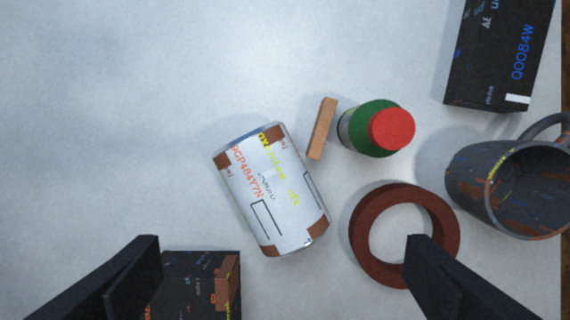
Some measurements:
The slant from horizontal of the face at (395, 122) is 0 degrees.
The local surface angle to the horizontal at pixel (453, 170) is 83 degrees.
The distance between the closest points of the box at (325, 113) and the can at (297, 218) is 5 mm.
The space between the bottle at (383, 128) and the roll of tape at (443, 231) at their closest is 42 mm.
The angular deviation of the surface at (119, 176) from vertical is 90 degrees.
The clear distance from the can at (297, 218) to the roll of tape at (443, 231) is 30 mm.
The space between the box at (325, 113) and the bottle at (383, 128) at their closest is 11 mm.
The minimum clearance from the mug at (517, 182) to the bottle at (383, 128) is 73 mm.
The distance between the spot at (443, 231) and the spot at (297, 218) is 160 mm.
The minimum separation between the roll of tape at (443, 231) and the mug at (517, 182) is 9 mm.
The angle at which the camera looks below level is 84 degrees.
